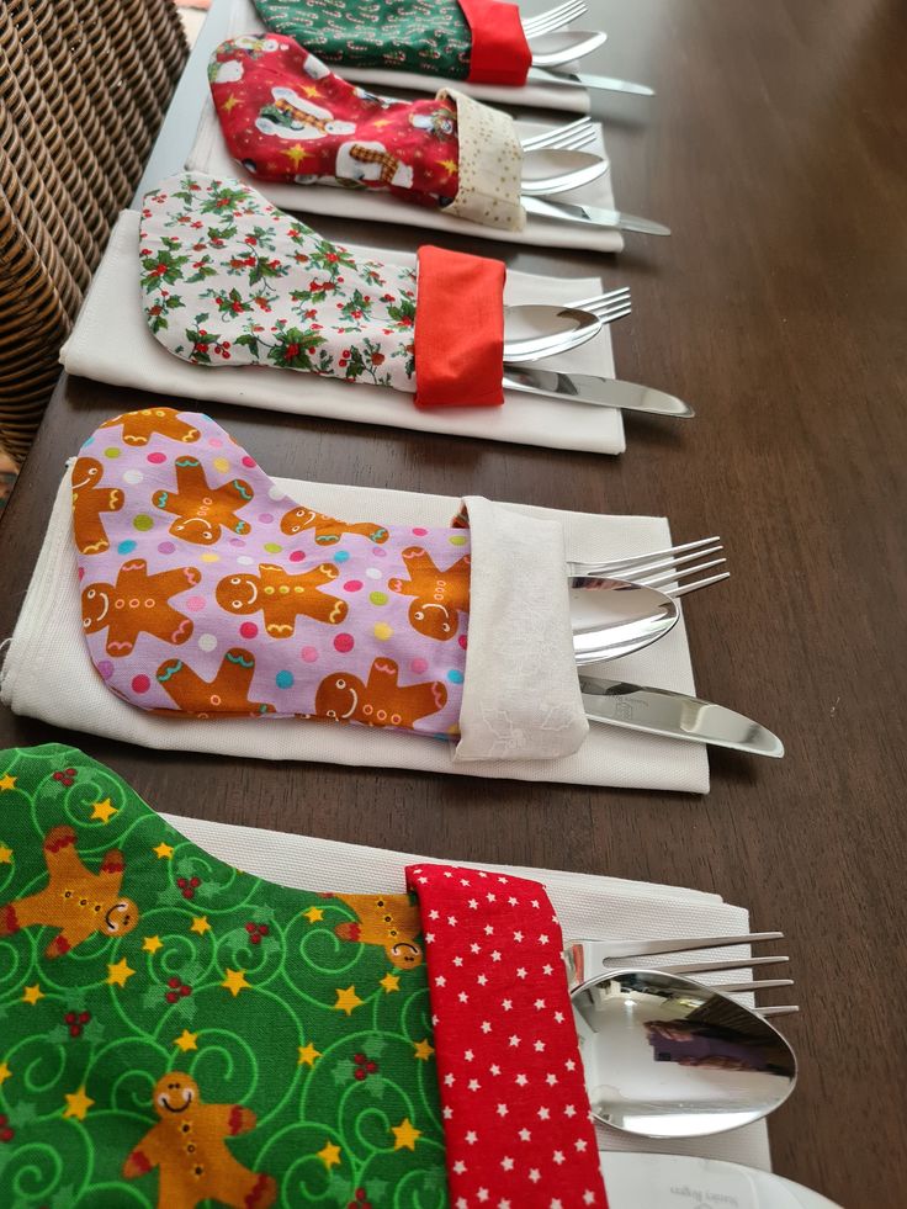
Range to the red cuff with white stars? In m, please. 0.437
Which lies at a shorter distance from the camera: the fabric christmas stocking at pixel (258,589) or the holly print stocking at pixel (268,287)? fabric christmas stocking
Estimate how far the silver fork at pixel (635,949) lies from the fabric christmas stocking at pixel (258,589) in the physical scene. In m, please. 0.197
